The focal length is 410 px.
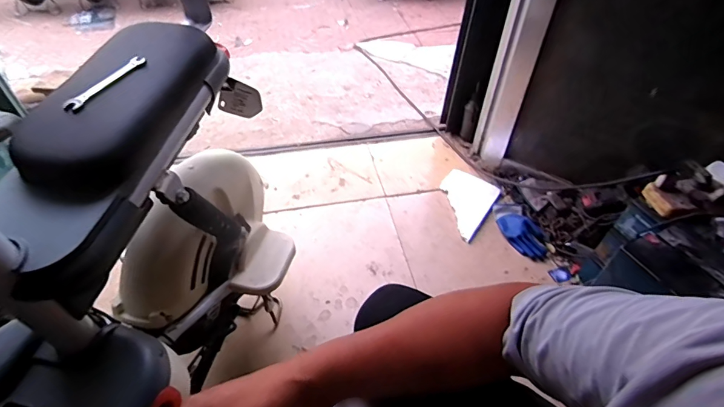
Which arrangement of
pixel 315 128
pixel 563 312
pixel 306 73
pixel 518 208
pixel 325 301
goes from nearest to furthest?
pixel 563 312 < pixel 325 301 < pixel 518 208 < pixel 315 128 < pixel 306 73

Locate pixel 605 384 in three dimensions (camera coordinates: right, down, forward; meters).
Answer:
(0.162, 0.120, 0.271)

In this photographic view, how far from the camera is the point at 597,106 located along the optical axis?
1105 mm

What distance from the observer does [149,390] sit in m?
0.52

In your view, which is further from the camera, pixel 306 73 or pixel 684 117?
pixel 306 73

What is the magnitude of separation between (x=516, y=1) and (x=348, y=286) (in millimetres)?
862

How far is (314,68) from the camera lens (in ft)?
6.75

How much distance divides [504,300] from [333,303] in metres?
0.69

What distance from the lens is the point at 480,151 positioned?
142.8 cm

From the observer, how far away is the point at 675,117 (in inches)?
41.07

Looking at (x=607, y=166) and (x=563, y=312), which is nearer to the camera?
(x=563, y=312)

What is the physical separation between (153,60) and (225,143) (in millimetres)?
971

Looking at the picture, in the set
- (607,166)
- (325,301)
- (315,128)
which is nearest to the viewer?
(325,301)

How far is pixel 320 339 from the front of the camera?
0.97 m

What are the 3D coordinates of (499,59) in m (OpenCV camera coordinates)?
(0.398, -0.416, 1.182)

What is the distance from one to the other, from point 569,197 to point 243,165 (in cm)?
96.1

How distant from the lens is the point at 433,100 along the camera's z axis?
1.76m

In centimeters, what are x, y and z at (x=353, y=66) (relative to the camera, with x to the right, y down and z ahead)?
(-4.1, -69.3, 207.4)

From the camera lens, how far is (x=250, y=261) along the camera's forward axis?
31.69 inches

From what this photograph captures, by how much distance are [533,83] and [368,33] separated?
1560 mm

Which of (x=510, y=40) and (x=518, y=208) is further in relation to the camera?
(x=518, y=208)

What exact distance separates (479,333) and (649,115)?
1002 millimetres

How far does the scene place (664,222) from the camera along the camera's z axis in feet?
2.89
